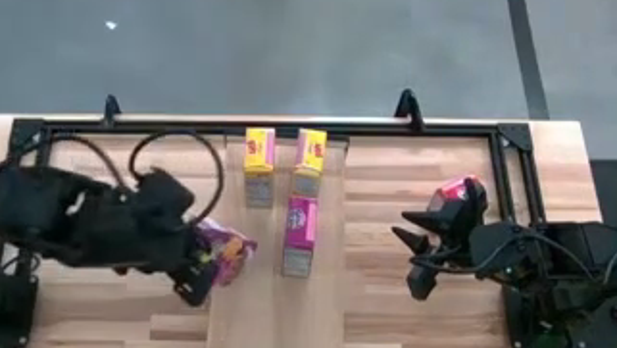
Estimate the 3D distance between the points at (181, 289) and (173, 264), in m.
0.03
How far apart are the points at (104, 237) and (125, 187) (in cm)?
16.7
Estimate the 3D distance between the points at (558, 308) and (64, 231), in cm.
70.5
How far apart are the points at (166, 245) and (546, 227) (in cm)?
49.2
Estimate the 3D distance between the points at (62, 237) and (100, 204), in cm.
5.6
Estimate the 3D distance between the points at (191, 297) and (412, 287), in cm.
32.4
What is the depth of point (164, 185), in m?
0.67
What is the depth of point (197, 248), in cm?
66.7
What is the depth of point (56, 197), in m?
0.57
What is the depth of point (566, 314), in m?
0.90
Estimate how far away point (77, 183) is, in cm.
58.9
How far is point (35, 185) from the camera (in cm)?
55.8
